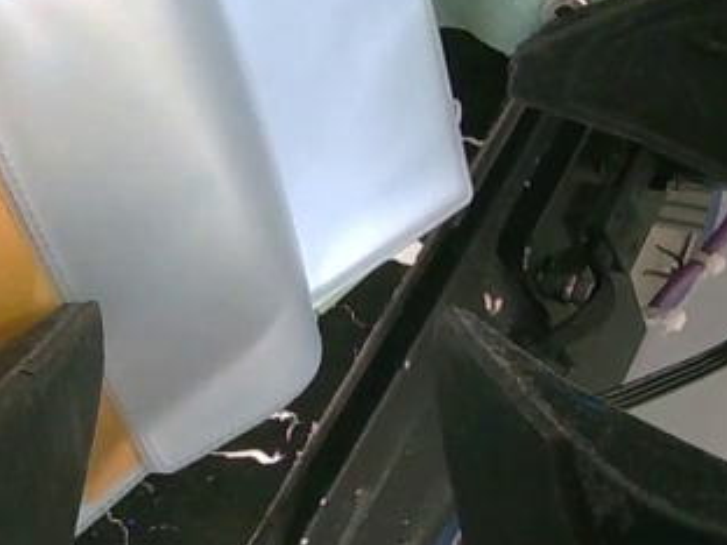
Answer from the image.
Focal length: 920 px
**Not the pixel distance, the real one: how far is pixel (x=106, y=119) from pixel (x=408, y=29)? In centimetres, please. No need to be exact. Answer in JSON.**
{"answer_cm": 8}

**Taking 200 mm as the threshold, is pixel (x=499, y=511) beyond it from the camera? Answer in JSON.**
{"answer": false}

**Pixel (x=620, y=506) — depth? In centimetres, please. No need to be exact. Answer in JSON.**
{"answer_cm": 7}

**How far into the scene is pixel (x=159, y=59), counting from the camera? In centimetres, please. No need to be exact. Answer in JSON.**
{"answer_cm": 15}

